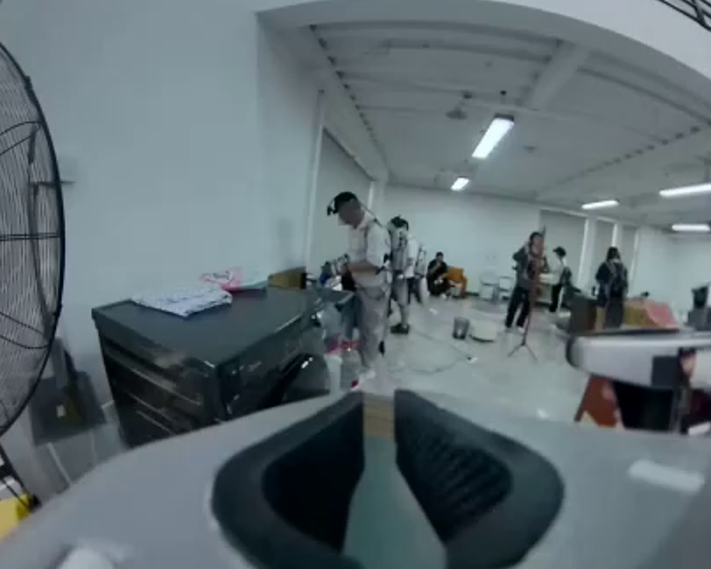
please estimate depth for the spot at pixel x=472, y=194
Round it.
4.6 meters

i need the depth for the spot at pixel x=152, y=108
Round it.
0.8 meters

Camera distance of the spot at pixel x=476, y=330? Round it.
3.6 meters

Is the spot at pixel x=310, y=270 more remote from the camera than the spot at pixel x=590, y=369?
yes

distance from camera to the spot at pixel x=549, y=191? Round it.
4.2 meters

